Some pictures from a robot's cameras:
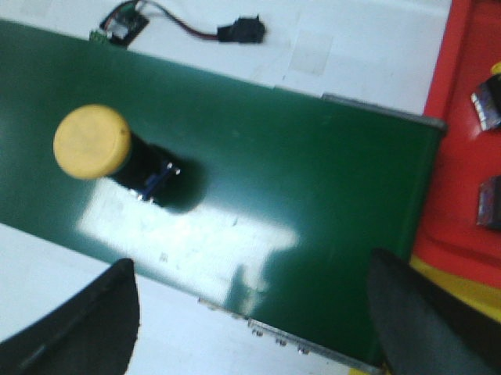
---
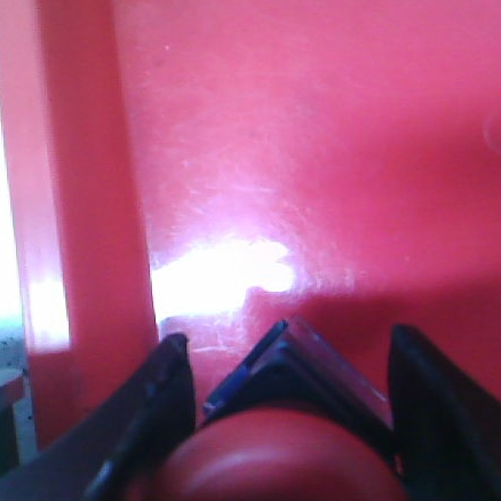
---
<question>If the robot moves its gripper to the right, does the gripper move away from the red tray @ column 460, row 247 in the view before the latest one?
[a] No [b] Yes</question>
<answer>a</answer>
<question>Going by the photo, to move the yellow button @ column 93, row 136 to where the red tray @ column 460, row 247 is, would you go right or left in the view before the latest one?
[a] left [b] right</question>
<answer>b</answer>
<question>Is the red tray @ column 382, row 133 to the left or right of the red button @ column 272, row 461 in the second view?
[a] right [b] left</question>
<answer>a</answer>
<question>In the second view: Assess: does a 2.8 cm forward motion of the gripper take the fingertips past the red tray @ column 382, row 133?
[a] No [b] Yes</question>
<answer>a</answer>
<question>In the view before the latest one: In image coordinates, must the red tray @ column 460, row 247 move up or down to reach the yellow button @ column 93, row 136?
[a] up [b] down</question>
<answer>a</answer>
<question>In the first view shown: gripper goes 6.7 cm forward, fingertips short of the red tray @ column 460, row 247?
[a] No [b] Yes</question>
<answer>b</answer>
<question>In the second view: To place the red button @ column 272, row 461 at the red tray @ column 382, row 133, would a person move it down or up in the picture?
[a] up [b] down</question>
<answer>a</answer>
